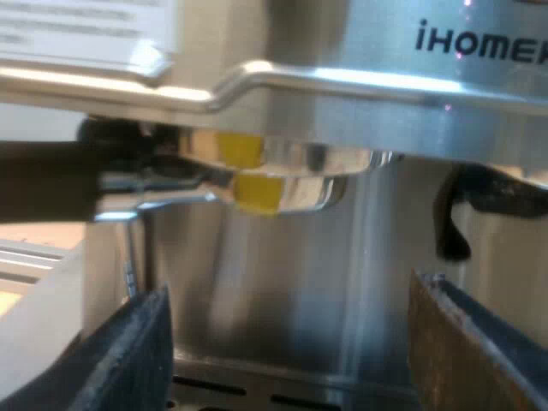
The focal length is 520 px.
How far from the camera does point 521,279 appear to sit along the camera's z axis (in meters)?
0.248

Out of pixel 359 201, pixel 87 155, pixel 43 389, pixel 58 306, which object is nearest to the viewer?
pixel 43 389

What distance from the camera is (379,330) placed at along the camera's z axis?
26.9 centimetres

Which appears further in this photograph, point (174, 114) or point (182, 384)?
point (182, 384)

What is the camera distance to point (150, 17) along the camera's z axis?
0.382ft

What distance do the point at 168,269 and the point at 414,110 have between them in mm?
184

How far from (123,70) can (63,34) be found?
0.050ft

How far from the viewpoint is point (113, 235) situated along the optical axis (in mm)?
274

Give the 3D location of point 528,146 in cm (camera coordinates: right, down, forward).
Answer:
(5.5, -1.5, 11.8)

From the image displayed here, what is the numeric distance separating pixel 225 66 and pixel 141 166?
64 mm

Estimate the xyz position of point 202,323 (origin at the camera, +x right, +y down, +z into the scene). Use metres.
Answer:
(-0.042, 0.058, 0.281)

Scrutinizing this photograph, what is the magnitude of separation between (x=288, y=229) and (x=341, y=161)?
0.362ft

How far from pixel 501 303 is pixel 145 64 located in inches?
8.13

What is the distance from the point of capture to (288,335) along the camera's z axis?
0.277 m

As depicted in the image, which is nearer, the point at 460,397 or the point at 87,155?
the point at 460,397

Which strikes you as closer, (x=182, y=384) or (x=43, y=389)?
(x=43, y=389)

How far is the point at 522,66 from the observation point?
112 mm

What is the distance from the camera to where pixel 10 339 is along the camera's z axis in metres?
0.298

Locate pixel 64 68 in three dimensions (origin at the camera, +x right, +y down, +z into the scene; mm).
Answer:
(-50, -34, 123)

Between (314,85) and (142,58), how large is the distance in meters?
0.040

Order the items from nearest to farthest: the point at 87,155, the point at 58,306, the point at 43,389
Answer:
the point at 43,389, the point at 87,155, the point at 58,306

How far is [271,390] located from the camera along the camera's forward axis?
272 millimetres

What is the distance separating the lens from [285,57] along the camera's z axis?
0.384ft
